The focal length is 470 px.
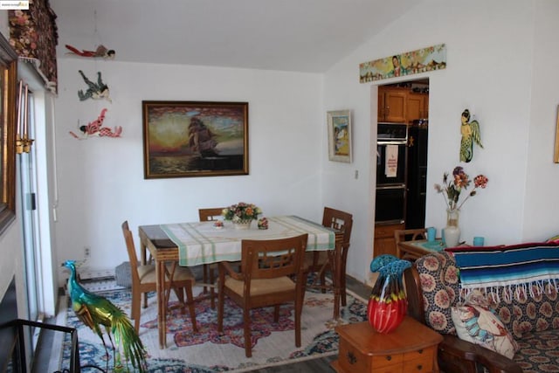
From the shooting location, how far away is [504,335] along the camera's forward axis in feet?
7.98

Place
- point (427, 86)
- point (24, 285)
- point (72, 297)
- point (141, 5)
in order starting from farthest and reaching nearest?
point (427, 86), point (141, 5), point (24, 285), point (72, 297)

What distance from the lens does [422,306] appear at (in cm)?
254

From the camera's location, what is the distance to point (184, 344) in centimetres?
357

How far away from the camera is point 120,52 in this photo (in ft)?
15.6

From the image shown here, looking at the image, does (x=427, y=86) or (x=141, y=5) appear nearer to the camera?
(x=141, y=5)

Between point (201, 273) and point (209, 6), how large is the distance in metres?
2.81

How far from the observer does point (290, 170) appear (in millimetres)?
5859

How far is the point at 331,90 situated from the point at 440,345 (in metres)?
3.81

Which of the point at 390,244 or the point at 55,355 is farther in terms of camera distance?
the point at 390,244

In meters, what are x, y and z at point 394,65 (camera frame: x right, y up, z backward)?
(1.10, 1.16, -4.52)

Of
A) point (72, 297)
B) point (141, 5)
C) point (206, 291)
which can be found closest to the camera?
point (72, 297)

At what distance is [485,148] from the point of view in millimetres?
3664

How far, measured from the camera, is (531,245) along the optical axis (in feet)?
9.90

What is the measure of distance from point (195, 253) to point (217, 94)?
2.53 meters

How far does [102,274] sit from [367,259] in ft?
9.40

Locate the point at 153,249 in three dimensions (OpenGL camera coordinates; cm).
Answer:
(-93, -46, -348)

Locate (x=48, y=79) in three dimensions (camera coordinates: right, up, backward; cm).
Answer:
(-172, 80, -350)

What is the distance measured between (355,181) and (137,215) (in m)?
2.44

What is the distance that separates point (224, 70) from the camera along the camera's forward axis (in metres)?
5.44

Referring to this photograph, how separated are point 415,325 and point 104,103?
3.92 meters

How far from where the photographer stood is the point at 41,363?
10.5ft

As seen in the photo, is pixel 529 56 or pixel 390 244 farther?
pixel 390 244
